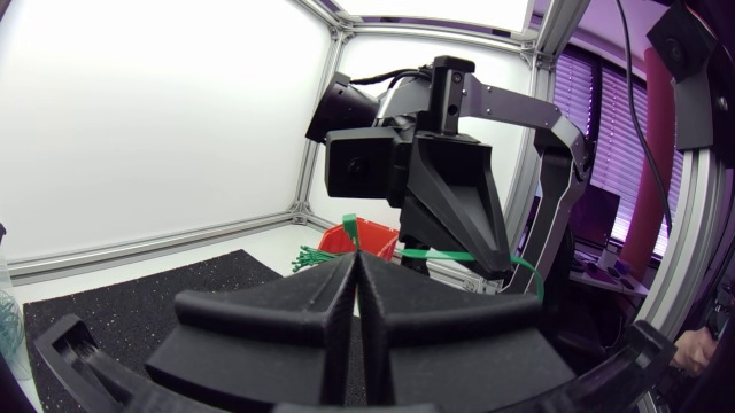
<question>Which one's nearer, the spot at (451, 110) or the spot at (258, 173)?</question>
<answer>The spot at (451, 110)</answer>
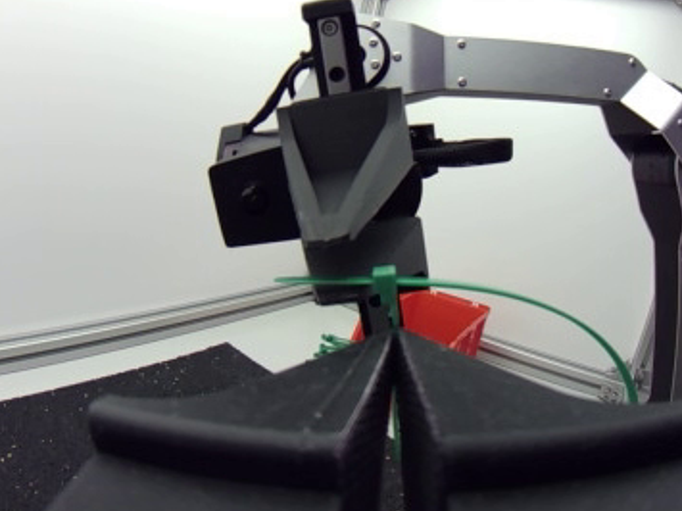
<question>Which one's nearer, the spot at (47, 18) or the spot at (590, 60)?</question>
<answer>The spot at (590, 60)</answer>
